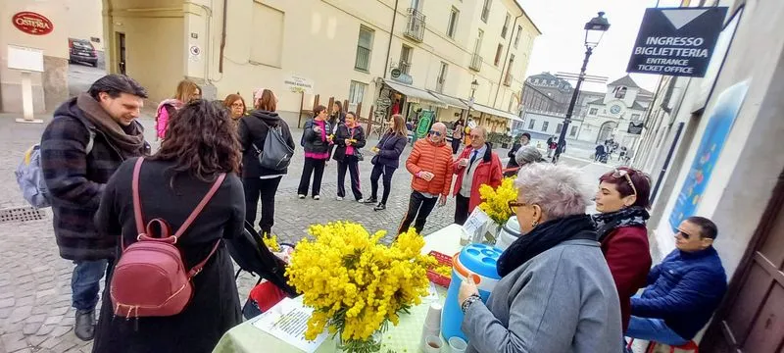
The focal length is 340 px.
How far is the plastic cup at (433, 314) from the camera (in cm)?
151.1
